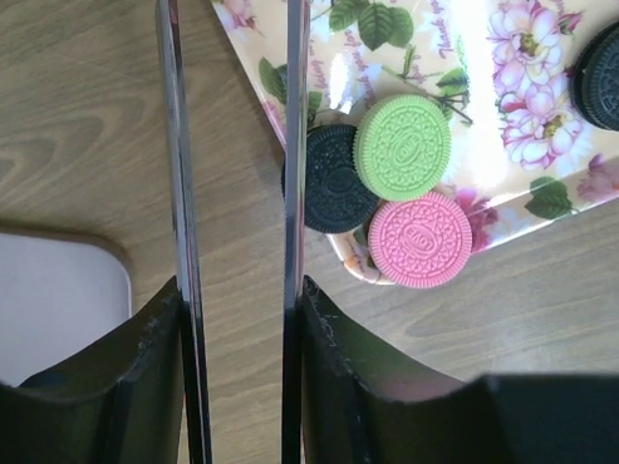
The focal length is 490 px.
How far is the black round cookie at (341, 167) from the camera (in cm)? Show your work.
Physical span ≈ 4.5 cm
Edges: (341, 123), (341, 232)
Span in pixels = 232 − 123 = 109 px
Distance = focal length × physical span / span in pixels = 490 × 4.5 / 109 = 20.2 cm
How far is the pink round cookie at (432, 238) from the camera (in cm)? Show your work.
Physical span ≈ 4.4 cm
Edges: (371, 253), (470, 230)
Span in pixels = √((470 − 371)² + (253 − 230)²) = 102 px
Distance = focal length × physical span / span in pixels = 490 × 4.4 / 102 = 21.1 cm
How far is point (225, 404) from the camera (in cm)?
28.7
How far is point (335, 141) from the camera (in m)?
0.20
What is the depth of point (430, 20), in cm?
19.7
